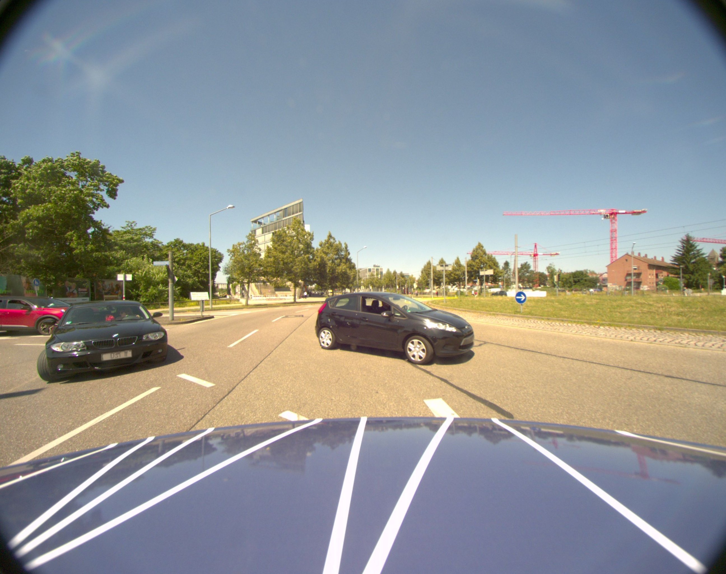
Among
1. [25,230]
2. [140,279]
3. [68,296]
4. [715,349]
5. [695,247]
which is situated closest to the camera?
[715,349]

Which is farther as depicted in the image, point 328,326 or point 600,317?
point 600,317

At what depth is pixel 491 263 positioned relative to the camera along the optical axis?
67.0 m

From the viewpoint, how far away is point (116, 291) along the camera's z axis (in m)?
31.5

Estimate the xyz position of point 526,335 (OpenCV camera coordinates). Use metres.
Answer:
(5.24, 1.45, 8.24)

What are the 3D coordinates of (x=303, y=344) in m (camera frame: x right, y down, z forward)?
(-1.88, 1.67, 7.89)

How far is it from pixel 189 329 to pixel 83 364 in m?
8.03

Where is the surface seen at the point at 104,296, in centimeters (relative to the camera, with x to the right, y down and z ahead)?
(-3043, 84, 2982)

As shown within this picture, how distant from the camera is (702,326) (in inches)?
290

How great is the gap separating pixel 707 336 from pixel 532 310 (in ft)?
22.3

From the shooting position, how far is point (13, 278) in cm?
2140

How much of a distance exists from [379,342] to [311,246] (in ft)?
117

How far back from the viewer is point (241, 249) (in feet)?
97.5

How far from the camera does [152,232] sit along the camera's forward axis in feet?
174

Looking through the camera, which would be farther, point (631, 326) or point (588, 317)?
point (588, 317)

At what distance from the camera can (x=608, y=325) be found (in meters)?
8.46

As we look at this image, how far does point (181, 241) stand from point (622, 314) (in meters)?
91.0

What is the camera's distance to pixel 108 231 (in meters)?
24.1

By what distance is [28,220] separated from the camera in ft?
71.9

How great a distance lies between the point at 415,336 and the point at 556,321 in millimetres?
7999

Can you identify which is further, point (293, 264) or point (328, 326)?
point (293, 264)

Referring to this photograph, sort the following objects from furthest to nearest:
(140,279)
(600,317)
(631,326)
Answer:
(140,279)
(600,317)
(631,326)

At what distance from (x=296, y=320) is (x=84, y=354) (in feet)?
31.9
